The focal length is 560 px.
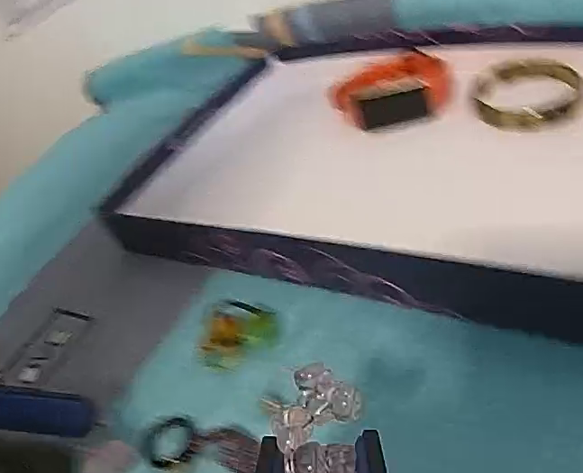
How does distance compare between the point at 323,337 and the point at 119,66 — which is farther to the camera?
the point at 119,66

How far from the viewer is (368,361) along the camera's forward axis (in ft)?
0.608

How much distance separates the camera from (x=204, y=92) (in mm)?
518

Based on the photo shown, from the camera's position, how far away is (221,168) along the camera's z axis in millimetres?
346

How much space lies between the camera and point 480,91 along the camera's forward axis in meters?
0.286

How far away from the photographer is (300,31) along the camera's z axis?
0.444 meters

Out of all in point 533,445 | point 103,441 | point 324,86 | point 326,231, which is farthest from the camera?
point 324,86

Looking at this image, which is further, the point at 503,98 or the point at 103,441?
the point at 503,98

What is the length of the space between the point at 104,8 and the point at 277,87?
1.078 ft

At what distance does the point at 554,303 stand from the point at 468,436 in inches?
1.86

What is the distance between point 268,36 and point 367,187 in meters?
0.261

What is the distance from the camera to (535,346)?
0.161 metres

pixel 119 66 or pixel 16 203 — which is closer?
pixel 16 203

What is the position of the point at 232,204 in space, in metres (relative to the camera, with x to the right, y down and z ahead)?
(-0.032, -0.018, 0.304)

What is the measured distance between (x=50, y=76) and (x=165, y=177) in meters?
0.534

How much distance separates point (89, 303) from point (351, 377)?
175 millimetres

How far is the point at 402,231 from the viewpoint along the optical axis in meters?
0.229

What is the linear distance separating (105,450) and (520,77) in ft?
0.928

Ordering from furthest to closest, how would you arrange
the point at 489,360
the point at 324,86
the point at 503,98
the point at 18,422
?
the point at 324,86 → the point at 503,98 → the point at 18,422 → the point at 489,360

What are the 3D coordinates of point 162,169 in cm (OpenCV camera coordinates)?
(-8.1, -4.3, 34.4)

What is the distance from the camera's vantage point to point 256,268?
0.774ft

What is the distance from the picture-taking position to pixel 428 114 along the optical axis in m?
0.285

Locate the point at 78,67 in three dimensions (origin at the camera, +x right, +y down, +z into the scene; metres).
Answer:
(-0.289, -0.239, 0.696)
